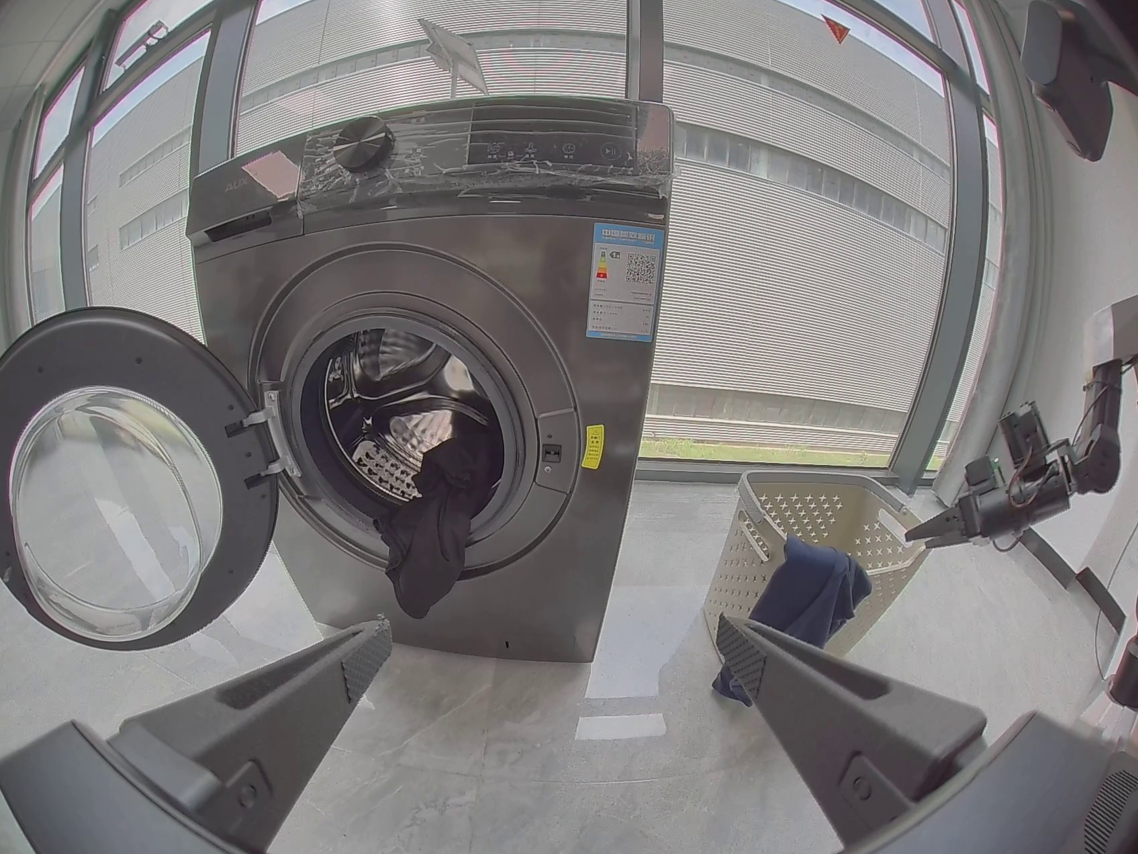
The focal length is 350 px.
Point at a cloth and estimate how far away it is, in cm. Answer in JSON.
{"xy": [428, 533], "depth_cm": 45.6}
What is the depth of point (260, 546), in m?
0.407
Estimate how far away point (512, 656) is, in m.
0.602
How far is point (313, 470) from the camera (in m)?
0.437
